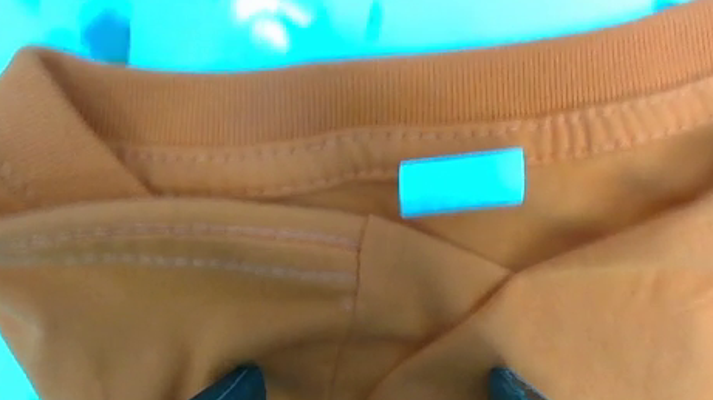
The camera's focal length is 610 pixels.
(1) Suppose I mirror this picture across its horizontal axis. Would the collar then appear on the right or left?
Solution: right
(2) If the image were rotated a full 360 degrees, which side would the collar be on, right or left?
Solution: right
